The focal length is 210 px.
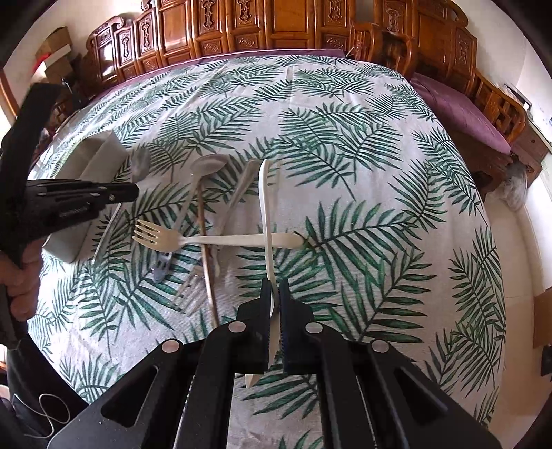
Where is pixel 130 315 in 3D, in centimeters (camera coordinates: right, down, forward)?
(-13.7, 7.8, 15.7)

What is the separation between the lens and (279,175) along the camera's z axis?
0.221 metres

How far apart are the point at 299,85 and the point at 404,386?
0.443m

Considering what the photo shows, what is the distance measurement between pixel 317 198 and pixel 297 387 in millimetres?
169

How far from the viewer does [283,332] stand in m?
0.081

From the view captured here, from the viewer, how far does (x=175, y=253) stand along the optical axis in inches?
7.29

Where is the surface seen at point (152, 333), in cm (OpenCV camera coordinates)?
(-10.7, 8.8, 15.0)

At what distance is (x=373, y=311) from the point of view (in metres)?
0.150

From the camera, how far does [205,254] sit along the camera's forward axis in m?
0.176

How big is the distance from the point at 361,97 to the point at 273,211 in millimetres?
296

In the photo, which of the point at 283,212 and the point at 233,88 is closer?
the point at 283,212

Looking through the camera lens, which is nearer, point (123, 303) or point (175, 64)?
point (123, 303)

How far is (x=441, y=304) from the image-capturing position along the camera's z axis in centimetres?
14.4

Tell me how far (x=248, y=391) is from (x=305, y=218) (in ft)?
0.513

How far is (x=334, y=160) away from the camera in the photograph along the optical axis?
22.9 centimetres

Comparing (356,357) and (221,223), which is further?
(221,223)

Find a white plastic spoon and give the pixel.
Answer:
[265,207]

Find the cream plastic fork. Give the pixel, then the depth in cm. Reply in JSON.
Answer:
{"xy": [179, 238], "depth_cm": 18.0}

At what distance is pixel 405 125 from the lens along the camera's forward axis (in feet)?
0.876
